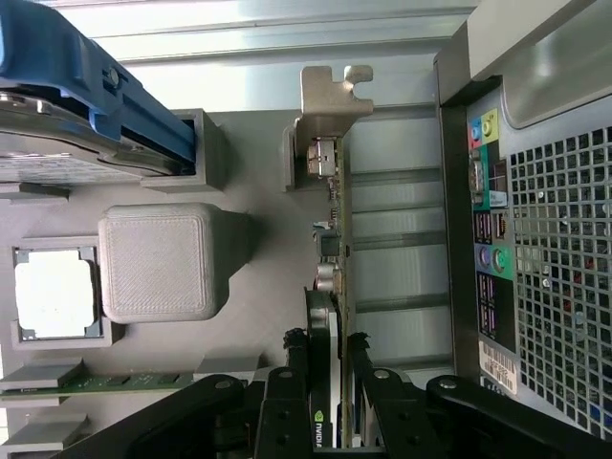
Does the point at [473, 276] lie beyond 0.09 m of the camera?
yes

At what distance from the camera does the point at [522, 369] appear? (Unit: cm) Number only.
18.1

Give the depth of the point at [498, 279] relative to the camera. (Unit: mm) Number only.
197

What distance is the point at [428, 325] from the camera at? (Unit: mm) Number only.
239

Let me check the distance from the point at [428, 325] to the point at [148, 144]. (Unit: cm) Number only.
19.2

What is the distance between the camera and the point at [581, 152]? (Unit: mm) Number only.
134

